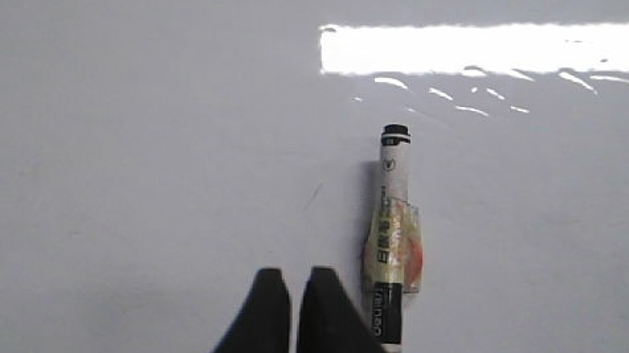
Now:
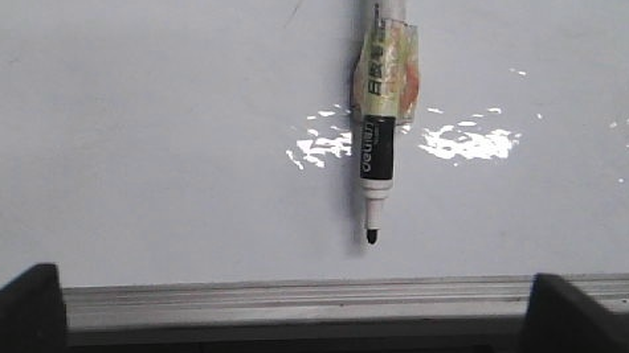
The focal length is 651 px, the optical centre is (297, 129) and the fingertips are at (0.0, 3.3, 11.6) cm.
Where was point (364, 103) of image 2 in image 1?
[374, 271]
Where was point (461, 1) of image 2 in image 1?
[455, 192]
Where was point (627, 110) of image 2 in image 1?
[610, 290]
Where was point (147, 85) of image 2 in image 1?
[184, 256]
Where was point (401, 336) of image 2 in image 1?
out of view
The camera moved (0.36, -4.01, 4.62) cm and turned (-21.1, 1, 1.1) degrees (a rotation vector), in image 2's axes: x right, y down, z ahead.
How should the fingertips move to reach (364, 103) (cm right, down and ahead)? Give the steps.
In image 1: (374, 271)
Lens distortion: small
Without the rotation = (374, 271) rotated by (21.1, -1, -1.1) degrees = (362, 27)
Disparity in y = 27 - 103 = -76 px
Pixels from centre = 27 - 129 = -102 px
Depth = (focal length × move down - pixels from centre × move ahead) / disparity = (651 × (-4.01) - (-102) × 4.62) / (-76) = (-2610.51 - (-471.24)) / (-76) = -2139.27 / (-76) = 28.1 cm
Right of the camera = (x - centre x) × depth / focal length = (364 - 297) × 28.1 / 651 = 2.9 cm
Down from the camera = (y - centre y) × depth / focal length = (103 - 129) × 28.1 / 651 = -1.1 cm
From the fingertips = (right, down, depth) - fingertips = (2.9, -1.1, 28.1) - (0.0, 3.3, 11.6) = (2.9, -4.4, 16.5) cm
Would closing now pinch that exact spot? no
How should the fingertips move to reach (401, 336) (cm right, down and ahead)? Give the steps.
In image 1: out of view, so can't triangulate
Depth by eye ≈ 31.1 cm
Right of the camera = (x - centre x) × depth / focal length = (401 - 297) × 31.1 / 651 = 5.0 cm
Down from the camera = (y - centre y) × depth / focal length = (336 - 129) × 31.1 / 651 = 9.9 cm
From the fingertips = (right, down, depth) - fingertips = (5.0, 9.9, 31.1) - (0.0, 3.3, 11.6) = (5.0, 6.6, 19.5) cm
Would closing now pinch that exact spot? no
